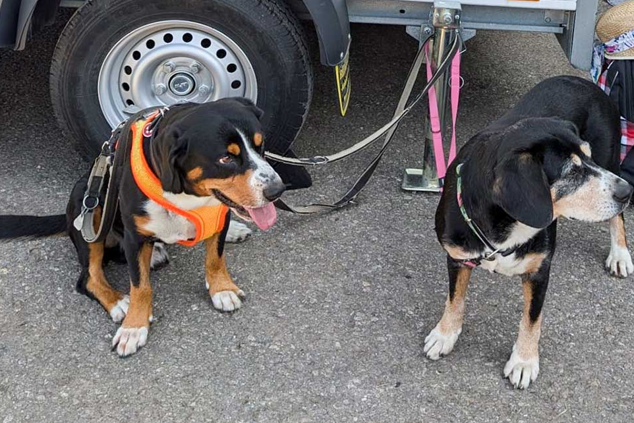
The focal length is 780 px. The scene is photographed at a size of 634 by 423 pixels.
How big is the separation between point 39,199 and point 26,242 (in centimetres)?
42

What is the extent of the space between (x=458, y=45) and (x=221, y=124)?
1509mm

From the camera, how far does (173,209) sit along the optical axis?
2.77m

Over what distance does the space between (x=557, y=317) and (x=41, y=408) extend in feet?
6.55

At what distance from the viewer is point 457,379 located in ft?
9.31

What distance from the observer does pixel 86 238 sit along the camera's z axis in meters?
3.01

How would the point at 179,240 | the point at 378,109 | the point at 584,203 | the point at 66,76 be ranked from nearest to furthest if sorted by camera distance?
the point at 584,203 → the point at 179,240 → the point at 66,76 → the point at 378,109

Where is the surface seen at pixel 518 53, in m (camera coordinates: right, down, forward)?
(1.54, -1.21, 5.91)

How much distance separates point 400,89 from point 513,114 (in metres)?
2.18

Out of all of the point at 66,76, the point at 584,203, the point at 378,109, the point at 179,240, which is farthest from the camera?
the point at 378,109

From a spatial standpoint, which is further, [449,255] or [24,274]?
[24,274]

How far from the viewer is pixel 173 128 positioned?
252 cm

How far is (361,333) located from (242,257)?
747 mm

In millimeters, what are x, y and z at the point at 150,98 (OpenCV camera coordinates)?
(-828, -563, 3870)

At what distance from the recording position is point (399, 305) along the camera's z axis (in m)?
3.22

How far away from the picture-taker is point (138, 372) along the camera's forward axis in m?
2.85

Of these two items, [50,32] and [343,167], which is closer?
[343,167]

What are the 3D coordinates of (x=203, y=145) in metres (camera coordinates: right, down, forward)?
(-0.37, -0.21, 2.52)

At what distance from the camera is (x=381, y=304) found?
3.23m

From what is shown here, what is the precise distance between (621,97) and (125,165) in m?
2.47

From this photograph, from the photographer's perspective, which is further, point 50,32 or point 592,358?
point 50,32

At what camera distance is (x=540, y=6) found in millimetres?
3633

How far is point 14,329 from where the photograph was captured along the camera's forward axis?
3.04 m
